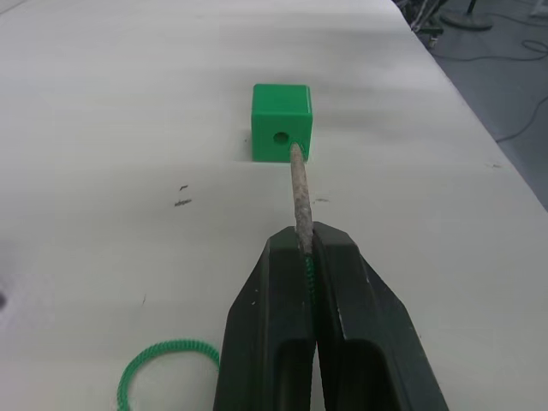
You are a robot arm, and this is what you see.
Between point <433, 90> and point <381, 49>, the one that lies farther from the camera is point <381, 49>.
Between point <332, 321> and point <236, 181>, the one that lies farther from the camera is point <236, 181>.
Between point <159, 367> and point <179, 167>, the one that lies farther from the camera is point <179, 167>.
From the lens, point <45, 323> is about 11 cm away.
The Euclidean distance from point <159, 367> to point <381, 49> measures 28 cm.
